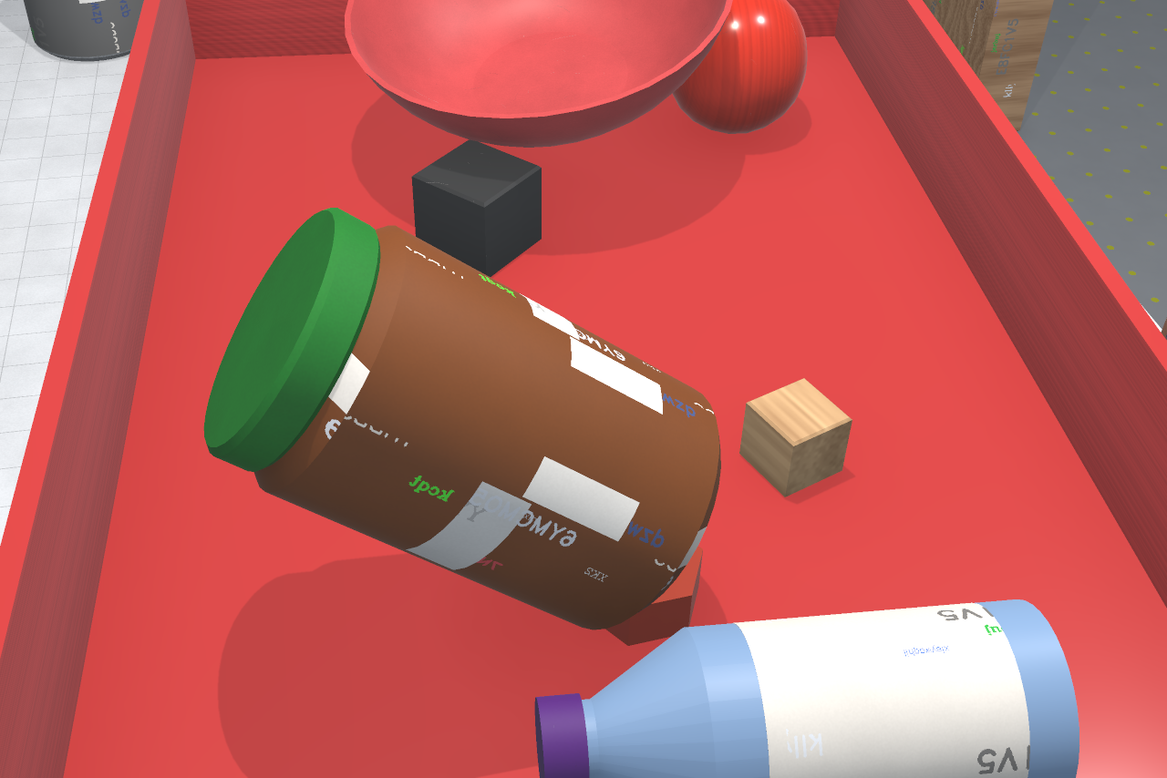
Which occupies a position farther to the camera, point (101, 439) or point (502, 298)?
point (101, 439)

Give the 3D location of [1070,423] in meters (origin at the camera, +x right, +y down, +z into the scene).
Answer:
(0.201, 0.014, 0.567)

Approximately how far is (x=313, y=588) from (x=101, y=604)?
74 millimetres

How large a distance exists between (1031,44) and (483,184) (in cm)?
146.4

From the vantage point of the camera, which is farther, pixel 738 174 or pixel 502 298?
pixel 738 174

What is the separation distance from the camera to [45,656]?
1.394 feet

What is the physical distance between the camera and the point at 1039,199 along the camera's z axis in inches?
22.90

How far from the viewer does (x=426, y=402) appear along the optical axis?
0.38 metres

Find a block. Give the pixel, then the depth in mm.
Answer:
(794,436), 523 mm

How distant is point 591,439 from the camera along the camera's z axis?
40.3cm

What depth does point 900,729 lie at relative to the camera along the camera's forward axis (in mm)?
391

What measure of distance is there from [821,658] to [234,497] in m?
0.25

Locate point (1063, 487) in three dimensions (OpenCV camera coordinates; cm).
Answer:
(19.1, 3.9, 54.7)

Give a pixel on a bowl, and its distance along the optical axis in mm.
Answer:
(531, 61), 715 mm

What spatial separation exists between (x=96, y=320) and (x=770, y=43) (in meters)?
0.36

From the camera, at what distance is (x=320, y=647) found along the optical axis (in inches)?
18.82

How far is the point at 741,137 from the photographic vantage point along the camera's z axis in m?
0.75

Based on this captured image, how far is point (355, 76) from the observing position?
2.598 feet

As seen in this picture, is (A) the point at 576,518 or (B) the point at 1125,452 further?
(B) the point at 1125,452
